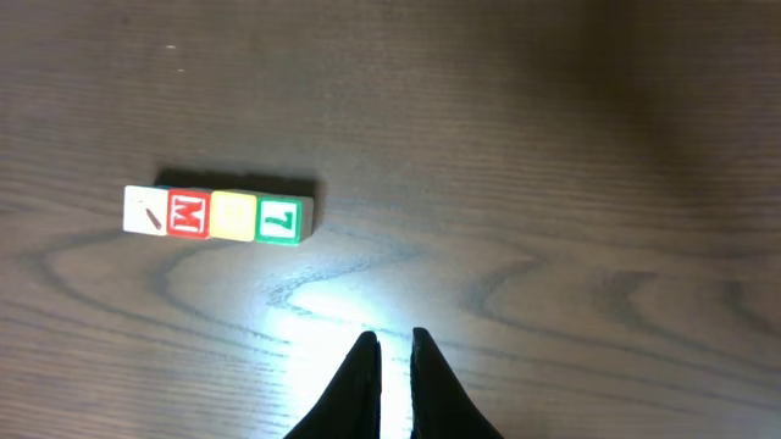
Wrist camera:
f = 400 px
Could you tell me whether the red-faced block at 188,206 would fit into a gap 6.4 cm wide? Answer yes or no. yes
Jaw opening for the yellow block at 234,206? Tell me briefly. My estimate is 3.0 cm.
